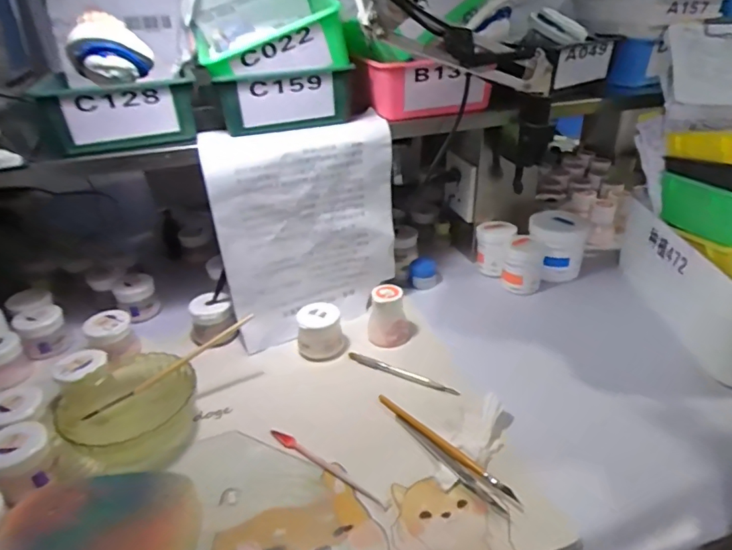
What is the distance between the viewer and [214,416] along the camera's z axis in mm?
524

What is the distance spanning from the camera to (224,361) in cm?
59.7

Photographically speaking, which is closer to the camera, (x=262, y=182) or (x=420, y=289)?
(x=262, y=182)

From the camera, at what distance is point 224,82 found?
1.782ft

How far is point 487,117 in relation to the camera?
644mm

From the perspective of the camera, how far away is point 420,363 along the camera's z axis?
583mm

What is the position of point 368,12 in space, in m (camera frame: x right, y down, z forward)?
(0.002, -0.226, 0.432)

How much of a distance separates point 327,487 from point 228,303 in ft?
0.920

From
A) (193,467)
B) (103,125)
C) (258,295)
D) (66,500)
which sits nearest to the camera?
(66,500)

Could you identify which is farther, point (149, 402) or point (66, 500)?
point (149, 402)

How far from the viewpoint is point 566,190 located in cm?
86.8

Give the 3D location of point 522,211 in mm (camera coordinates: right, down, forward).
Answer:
(238, -96, 764)

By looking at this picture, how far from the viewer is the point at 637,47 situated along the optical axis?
0.665 m

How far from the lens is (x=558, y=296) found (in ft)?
2.243

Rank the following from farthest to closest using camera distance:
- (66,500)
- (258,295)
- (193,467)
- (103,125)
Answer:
1. (258,295)
2. (103,125)
3. (193,467)
4. (66,500)

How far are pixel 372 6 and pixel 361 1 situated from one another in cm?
1.1

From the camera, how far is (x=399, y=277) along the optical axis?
727 millimetres

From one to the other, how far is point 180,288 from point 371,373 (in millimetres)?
327

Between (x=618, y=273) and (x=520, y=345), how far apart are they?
0.703ft

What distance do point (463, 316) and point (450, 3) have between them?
1.207ft

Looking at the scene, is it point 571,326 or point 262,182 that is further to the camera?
point 571,326

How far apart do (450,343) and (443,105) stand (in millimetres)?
286

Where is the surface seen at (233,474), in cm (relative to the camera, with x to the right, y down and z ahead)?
(-13.1, 19.7, 49.7)
